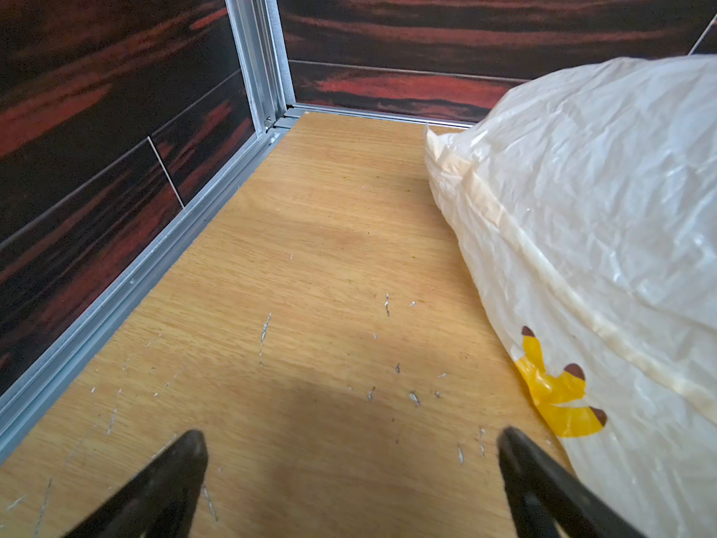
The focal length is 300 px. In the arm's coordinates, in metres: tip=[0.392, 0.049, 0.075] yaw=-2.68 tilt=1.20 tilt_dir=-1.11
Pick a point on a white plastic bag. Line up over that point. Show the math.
White plastic bag: at (600, 193)
Spot straight below the gripper: (349, 484)
Gap right in the picture: about 0.101 m
Gap up in the picture: about 0.075 m
Picture right, in the arm's axes = (cos(yaw), sin(yaw)) = (cos(-2.68), sin(-2.68)) = (-0.895, -0.445)
Picture up, in the arm's axes = (-sin(yaw), cos(yaw)) = (0.445, -0.895)
Move = gap right * picture right + gap up * picture up = 0.101 * (-0.895, -0.445) + 0.075 * (0.445, -0.895) = (-0.057, -0.112) m
Target = tip + move = (0.392, 0.049) + (-0.057, -0.112) = (0.335, -0.063) m
Length of the move = sqrt((-0.057)^2 + (-0.112)^2) = 0.126 m
Lined up to begin with (within 0.02 m)? 0.126 >= 0.02, so no
